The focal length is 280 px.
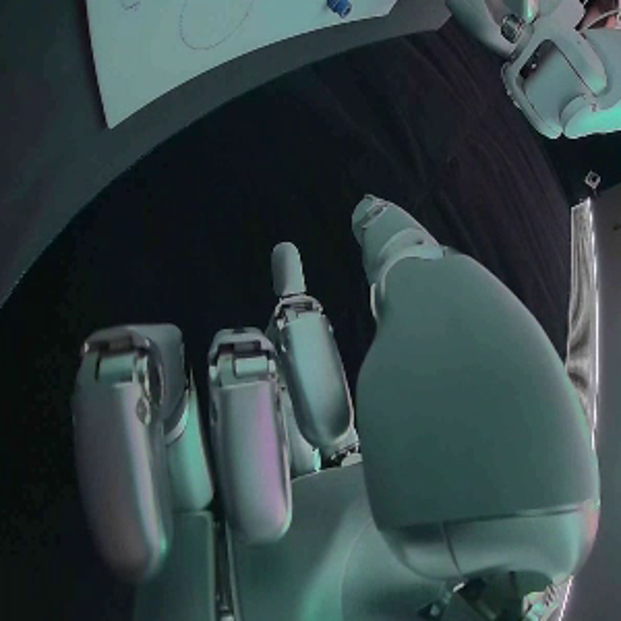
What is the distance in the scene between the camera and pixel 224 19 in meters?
0.176

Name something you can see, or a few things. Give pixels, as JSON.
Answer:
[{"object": "palm", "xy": [297, 566]}]

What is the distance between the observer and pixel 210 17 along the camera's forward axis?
16.4 cm

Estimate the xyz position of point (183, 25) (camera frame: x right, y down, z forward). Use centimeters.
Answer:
(-10.1, -15.9, 15.3)

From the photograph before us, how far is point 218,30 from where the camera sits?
18.2 centimetres

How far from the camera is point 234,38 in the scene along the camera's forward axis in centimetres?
20.3

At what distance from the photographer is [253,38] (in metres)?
0.219

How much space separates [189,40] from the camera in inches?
6.63

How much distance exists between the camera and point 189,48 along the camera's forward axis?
176 millimetres

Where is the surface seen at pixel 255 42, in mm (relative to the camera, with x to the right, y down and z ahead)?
(-64, -208, 227)

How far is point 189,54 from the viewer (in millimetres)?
181
